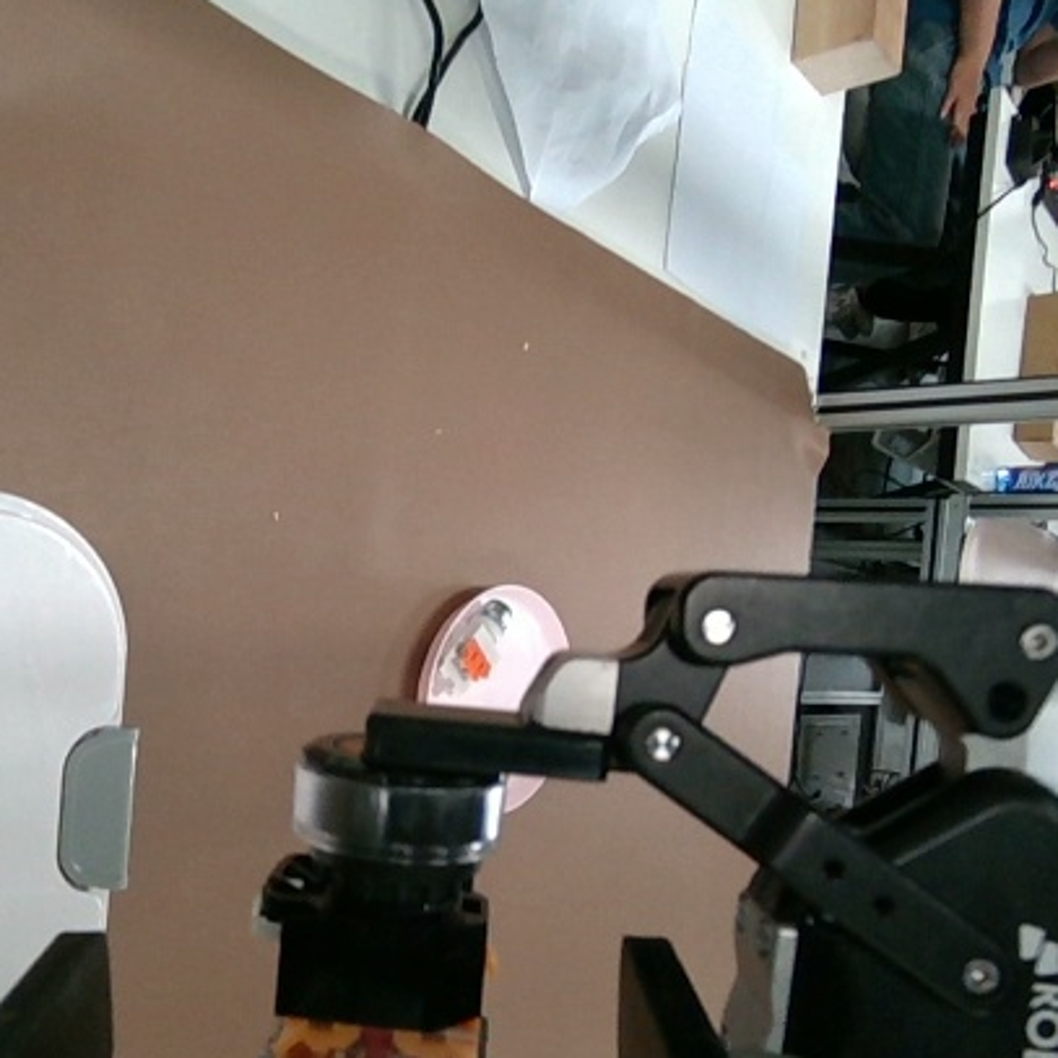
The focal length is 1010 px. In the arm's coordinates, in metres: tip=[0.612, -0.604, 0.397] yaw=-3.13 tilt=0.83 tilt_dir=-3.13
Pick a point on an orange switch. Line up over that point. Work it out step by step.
Orange switch: pixel (373, 991)
Going straight down, the gripper lands at: (363, 1002)
Error right in the image ≈ -0.007 m
Error up in the image ≈ 0.007 m
Image right, in the arm's axes = (cos(yaw), sin(yaw)) = (cos(-3.13), sin(-3.13)) = (-1.000, -0.012)
Image up, in the arm's axes = (-sin(yaw), cos(yaw)) = (0.012, -1.000)
Move = error right * image right + error up * image up = -0.007 * (-1.000, -0.012) + 0.007 * (0.012, -1.000) = (0.007, -0.007) m
Target = tip + move = (0.612, -0.604) + (0.007, -0.007) = (0.619, -0.611) m
Length of the move = sqrt(0.007^2 + (-0.007)^2) = 0.010 m
Lined up before the move (within 0.02 m)? 0.010 < 0.02, so yes
